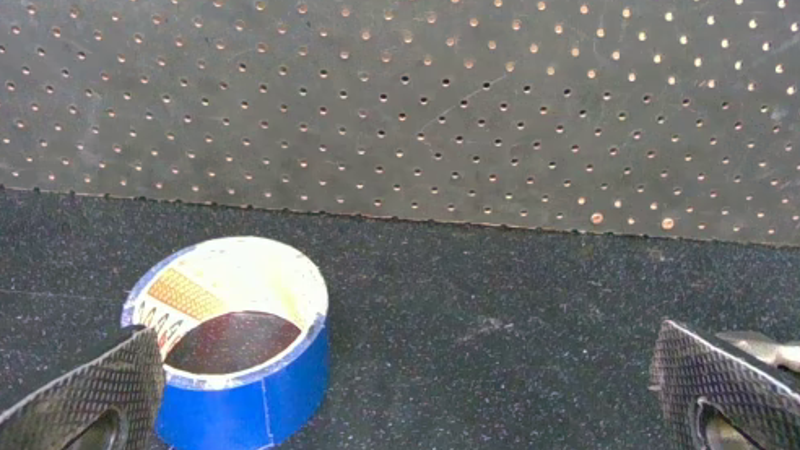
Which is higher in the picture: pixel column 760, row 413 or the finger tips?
the finger tips
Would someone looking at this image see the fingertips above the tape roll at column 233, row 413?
yes
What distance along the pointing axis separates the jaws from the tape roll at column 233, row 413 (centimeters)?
6.6
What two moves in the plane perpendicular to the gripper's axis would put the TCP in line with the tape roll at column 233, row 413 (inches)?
2.8 to the left / 4.4 down
